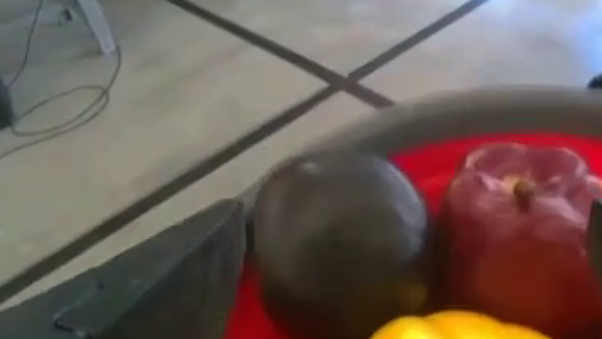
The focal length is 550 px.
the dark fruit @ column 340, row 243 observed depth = 0.141 m
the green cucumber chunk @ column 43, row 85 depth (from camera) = no green cucumber chunk in view
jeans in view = no
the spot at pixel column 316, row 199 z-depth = 0.146 m
